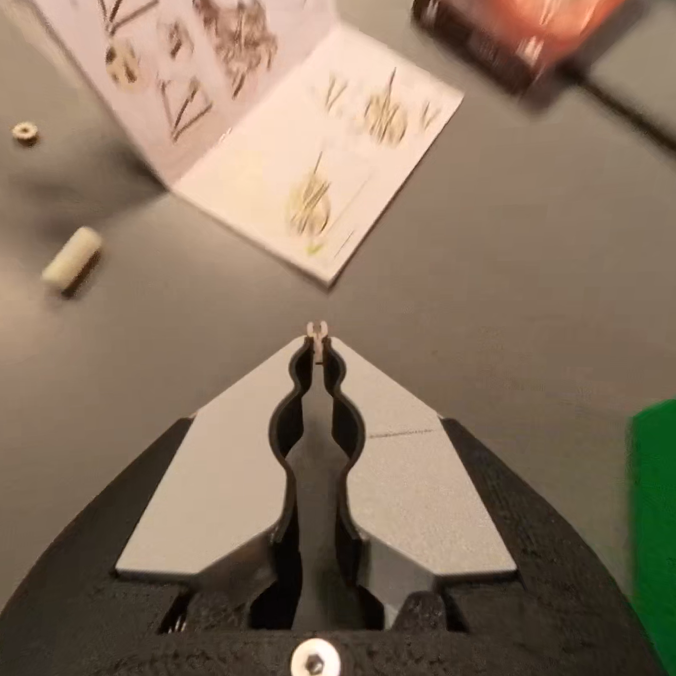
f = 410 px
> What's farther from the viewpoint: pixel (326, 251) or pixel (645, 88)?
pixel (645, 88)
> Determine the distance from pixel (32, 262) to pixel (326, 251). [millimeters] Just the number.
126
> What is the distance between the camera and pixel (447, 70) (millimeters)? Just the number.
281
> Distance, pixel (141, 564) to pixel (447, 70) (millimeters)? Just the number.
313
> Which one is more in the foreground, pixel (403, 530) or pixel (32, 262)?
pixel (403, 530)
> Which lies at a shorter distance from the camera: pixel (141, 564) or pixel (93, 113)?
pixel (141, 564)
